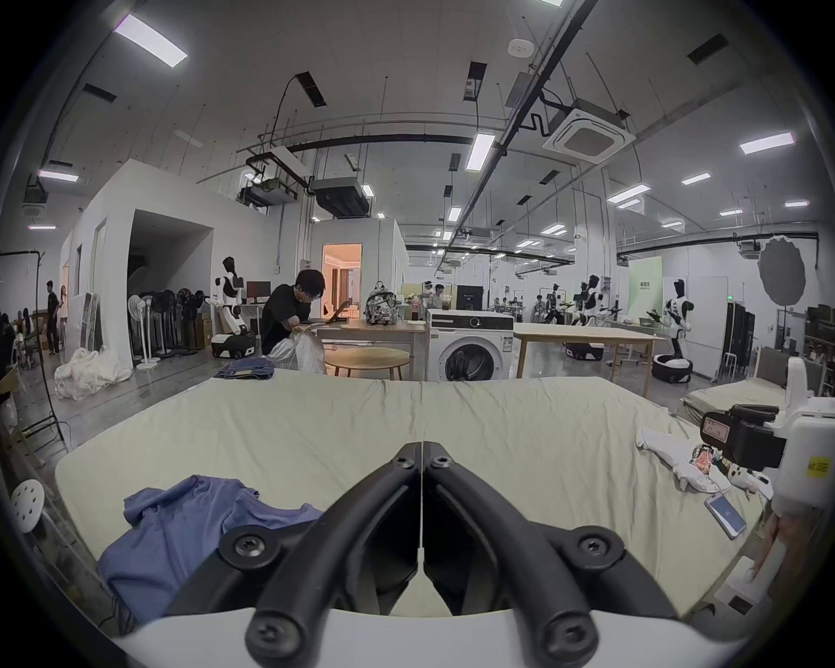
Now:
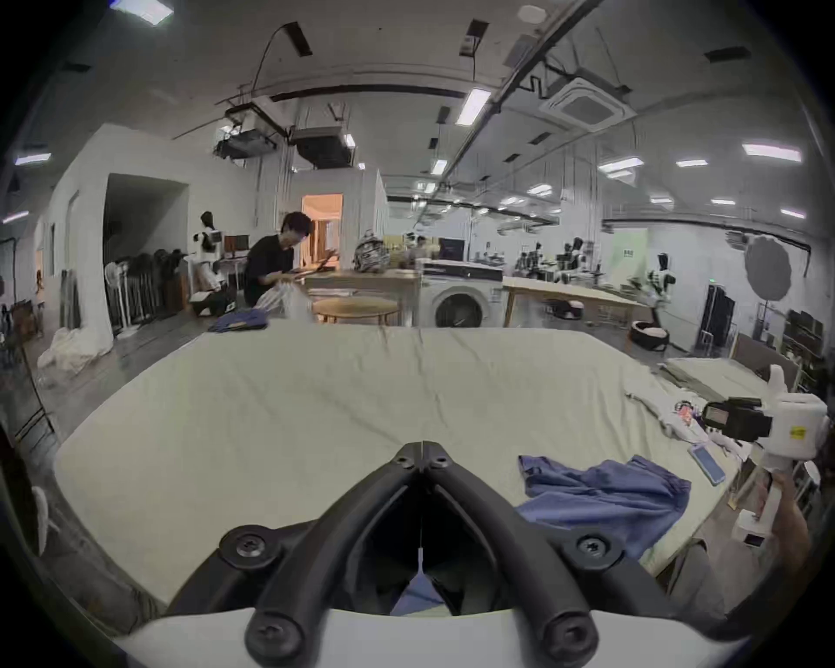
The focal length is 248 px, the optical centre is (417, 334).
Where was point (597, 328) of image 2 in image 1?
[618, 367]
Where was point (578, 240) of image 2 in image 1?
[594, 278]
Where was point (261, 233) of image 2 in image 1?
[281, 281]
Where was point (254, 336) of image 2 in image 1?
[258, 385]
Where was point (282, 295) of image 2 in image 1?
[296, 344]
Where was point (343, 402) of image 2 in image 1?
[327, 458]
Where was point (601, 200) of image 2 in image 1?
[613, 233]
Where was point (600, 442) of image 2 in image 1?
[599, 505]
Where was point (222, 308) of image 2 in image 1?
[241, 351]
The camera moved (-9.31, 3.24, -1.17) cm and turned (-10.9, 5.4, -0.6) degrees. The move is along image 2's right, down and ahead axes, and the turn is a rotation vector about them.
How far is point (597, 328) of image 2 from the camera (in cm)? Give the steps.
In image 1: (618, 367)
Lens distortion: too large to triangulate
Depth ≈ 377.4 cm
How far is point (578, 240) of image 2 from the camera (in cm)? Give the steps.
In image 1: (594, 278)
Lens distortion: too large to triangulate
Depth ≈ 381.0 cm
